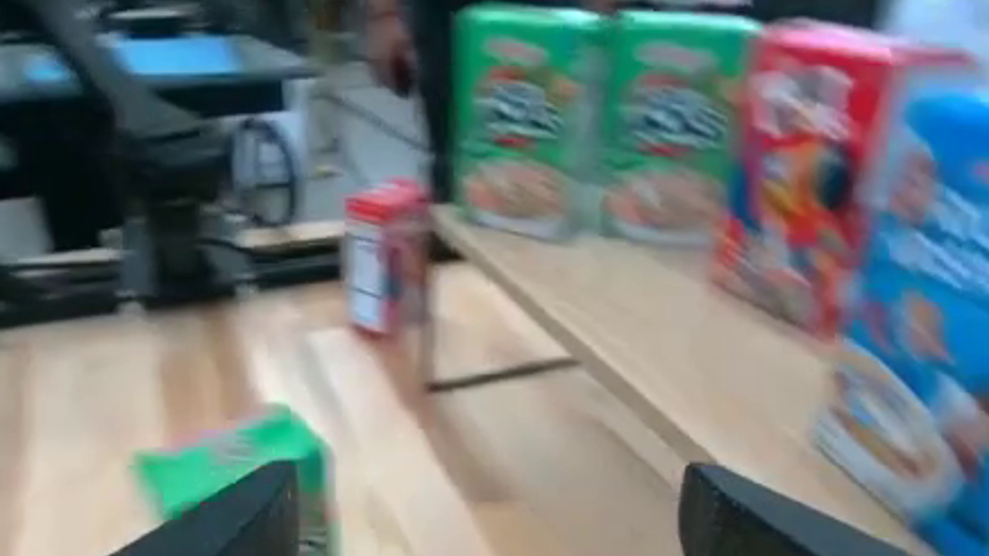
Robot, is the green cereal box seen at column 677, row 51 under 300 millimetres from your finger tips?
No.

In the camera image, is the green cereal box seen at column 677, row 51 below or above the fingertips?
Above.

